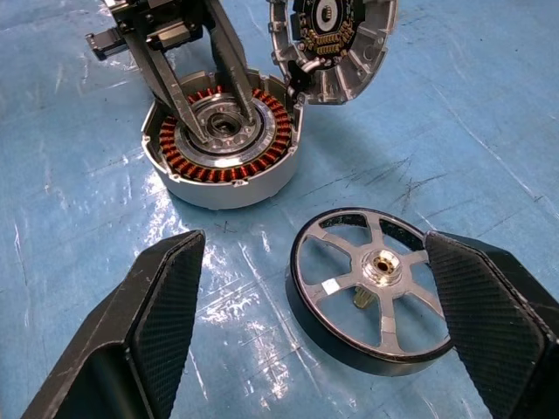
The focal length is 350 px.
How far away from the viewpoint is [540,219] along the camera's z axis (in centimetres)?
19.8

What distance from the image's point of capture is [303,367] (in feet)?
0.519

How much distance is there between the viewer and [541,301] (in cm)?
6.4

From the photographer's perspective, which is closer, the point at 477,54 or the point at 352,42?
the point at 352,42

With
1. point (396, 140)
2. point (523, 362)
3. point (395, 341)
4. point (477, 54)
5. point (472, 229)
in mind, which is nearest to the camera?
point (523, 362)

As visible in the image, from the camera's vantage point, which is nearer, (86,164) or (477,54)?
(86,164)

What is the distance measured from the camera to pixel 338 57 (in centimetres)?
18.0

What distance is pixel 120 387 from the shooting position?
5.9 centimetres

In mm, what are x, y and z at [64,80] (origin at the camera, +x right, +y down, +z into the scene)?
(-159, -100, 259)

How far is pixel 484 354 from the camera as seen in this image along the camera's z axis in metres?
0.074

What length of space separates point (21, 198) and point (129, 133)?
7.5 cm

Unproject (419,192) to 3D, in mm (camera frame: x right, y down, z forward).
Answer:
(88, -12, 210)

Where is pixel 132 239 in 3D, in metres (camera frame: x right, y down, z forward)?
(-0.079, 0.015, 0.191)

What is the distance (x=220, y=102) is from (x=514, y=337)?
0.190 m

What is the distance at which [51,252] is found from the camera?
0.186 m

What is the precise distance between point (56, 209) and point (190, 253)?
0.153 meters

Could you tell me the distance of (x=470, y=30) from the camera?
0.294m

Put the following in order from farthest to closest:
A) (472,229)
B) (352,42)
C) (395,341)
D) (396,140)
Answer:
(396,140) → (472,229) → (352,42) → (395,341)

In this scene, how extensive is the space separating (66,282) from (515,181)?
266 mm

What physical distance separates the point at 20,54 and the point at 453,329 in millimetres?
353

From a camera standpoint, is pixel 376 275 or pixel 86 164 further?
pixel 86 164

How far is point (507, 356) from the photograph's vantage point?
0.067 metres
